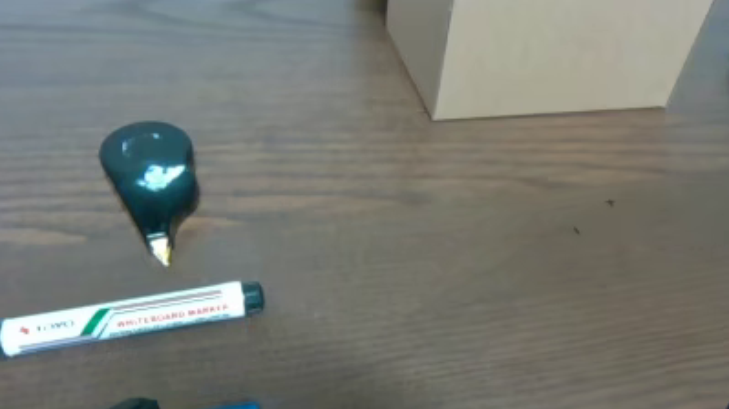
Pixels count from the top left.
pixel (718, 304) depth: 293 millimeters
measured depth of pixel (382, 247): 312 millimeters
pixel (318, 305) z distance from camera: 283 millimeters
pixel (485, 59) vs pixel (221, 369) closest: pixel (221, 369)
